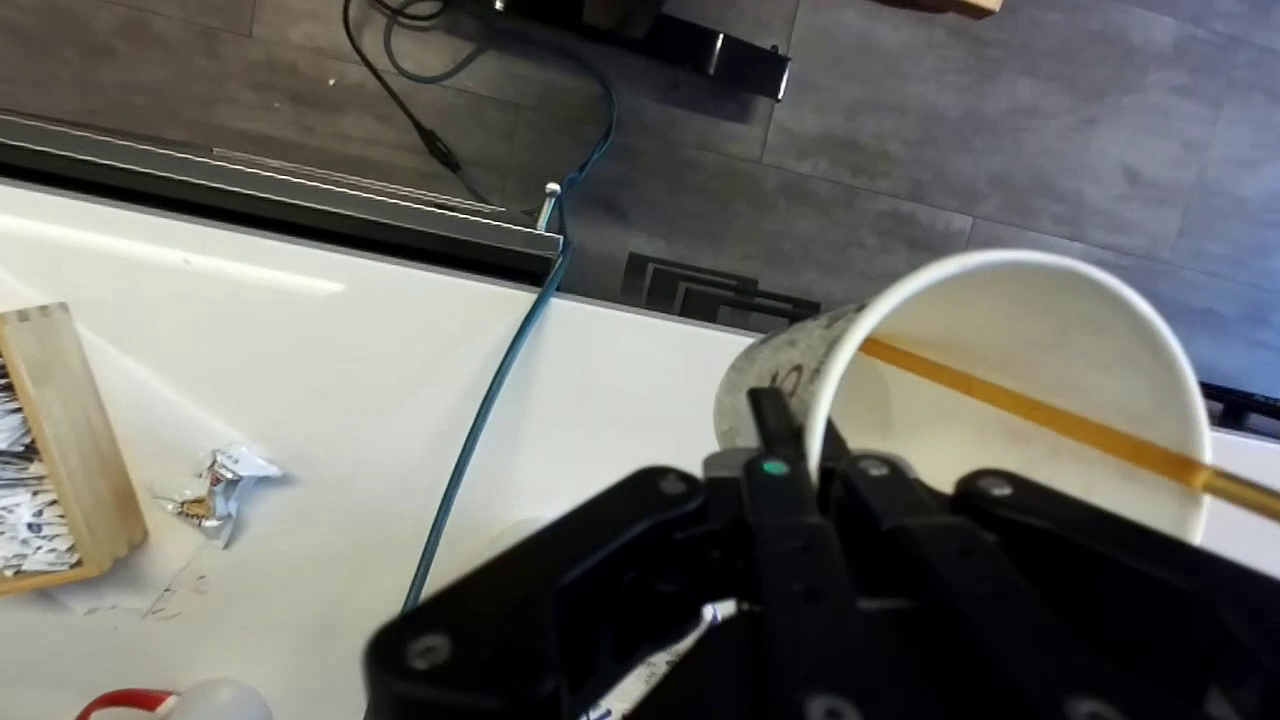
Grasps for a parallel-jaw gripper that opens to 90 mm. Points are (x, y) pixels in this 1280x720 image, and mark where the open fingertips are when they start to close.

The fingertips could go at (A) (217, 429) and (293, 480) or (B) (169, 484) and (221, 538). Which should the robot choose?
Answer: A

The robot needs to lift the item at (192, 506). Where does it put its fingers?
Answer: [[200, 459], [255, 511]]

